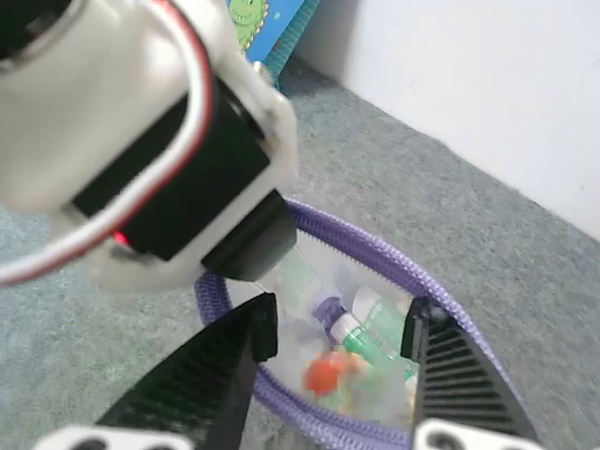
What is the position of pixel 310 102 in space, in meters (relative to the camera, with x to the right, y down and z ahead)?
(0.003, -0.149, 0.511)

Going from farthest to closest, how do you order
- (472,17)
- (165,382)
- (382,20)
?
(382,20) > (472,17) > (165,382)

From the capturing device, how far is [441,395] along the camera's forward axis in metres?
0.09

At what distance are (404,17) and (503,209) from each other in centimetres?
25.0

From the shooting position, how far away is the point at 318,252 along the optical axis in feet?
1.17

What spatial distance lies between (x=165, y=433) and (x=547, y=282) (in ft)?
1.18

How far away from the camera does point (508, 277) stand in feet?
1.17

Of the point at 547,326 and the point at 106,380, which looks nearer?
the point at 106,380

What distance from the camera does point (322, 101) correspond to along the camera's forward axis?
515mm

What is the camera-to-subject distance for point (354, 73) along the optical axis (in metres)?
0.57

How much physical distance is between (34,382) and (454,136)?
464mm

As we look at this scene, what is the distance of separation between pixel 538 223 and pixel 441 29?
0.23 meters

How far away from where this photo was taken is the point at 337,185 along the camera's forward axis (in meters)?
0.41

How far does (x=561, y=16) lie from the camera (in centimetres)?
37.7

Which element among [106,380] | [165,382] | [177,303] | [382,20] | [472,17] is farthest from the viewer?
[382,20]

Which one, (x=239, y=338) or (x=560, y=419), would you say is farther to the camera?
(x=560, y=419)

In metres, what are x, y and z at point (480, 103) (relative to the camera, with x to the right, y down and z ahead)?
(0.189, -0.134, 0.467)

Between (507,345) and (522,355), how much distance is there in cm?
1.2

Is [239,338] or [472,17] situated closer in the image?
[239,338]

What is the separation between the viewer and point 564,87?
0.40 metres

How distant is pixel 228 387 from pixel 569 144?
0.44 m

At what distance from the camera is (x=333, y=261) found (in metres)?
0.35

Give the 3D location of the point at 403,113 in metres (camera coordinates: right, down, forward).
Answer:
(0.122, -0.143, 0.542)
